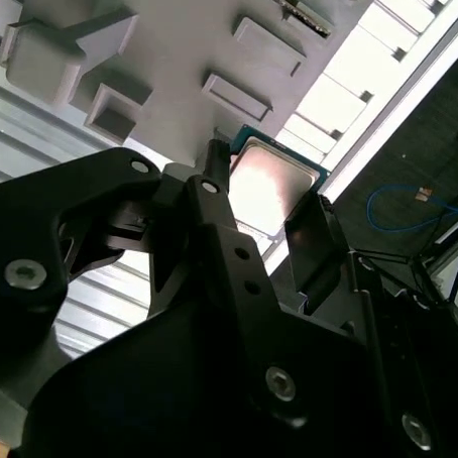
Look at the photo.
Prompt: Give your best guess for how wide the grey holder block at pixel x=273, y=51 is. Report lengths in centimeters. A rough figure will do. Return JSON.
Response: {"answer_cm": 2}

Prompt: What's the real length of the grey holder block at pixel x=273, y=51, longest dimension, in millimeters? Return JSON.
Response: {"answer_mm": 54}

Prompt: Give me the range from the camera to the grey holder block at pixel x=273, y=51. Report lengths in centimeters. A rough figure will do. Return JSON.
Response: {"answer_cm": 30}

